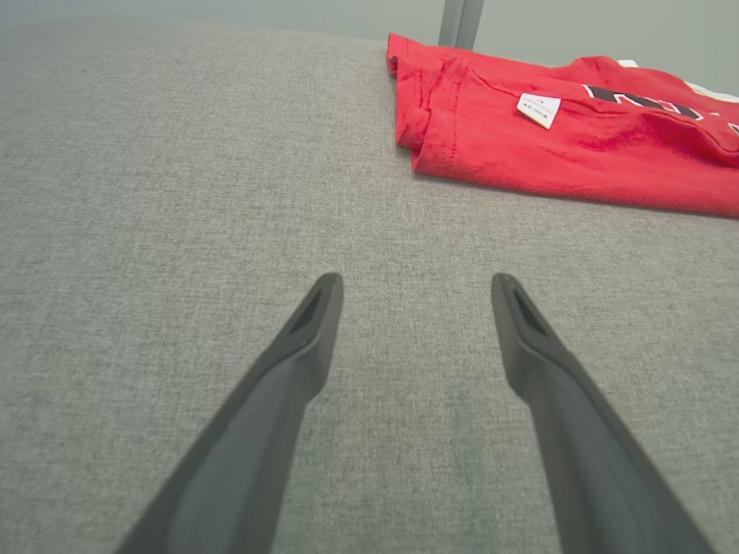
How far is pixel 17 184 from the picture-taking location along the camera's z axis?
0.183 meters

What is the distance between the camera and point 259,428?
0.069m

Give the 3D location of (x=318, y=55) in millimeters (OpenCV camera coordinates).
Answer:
(-42, -182, 305)

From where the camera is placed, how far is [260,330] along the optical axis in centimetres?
14.6

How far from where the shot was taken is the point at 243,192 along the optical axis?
0.613 ft

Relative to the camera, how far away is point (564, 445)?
6.2cm

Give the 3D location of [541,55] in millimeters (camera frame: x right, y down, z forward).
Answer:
(328, -425, 671)

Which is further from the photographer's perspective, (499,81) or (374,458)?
(499,81)

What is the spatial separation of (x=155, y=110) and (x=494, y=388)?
9.45 inches

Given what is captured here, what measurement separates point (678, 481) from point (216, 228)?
20.8 cm

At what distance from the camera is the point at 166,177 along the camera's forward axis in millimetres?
190

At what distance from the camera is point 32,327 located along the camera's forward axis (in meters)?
0.142

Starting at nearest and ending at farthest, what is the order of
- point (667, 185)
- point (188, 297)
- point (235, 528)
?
point (235, 528), point (188, 297), point (667, 185)

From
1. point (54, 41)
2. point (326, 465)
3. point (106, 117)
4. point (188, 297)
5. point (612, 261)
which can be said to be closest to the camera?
point (326, 465)

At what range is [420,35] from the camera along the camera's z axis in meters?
0.643

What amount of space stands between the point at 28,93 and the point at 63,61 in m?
0.051

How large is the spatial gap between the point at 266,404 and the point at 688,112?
13.19 inches

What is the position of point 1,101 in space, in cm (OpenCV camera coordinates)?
(-22.2, -10.6, 22.9)

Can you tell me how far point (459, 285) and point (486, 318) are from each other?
18 millimetres

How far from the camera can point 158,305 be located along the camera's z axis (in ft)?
0.490

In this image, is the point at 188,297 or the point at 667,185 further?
the point at 667,185

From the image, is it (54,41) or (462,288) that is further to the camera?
(54,41)

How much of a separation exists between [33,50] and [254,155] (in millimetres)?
229
